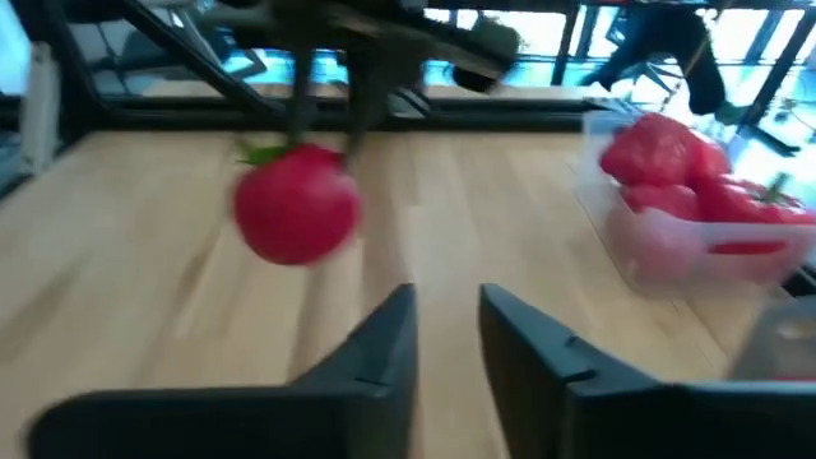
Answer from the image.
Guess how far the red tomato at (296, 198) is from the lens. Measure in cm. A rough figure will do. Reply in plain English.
Its depth is about 20 centimeters.
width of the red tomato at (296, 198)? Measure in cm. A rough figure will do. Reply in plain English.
Somewhere near 6 centimeters.
